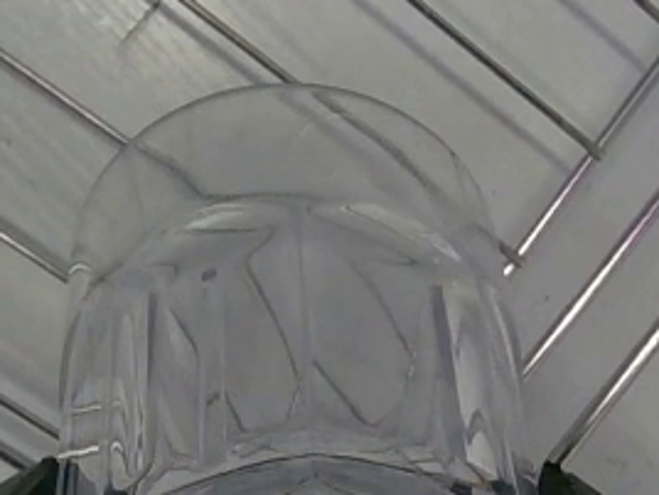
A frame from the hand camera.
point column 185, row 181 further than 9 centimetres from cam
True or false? true
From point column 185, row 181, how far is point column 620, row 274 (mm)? approx. 140 millimetres
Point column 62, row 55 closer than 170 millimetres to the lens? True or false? false
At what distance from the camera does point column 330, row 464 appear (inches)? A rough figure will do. approx. 4 inches
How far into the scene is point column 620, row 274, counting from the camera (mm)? approx. 248 millimetres
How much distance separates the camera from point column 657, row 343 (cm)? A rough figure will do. approx. 25 centimetres
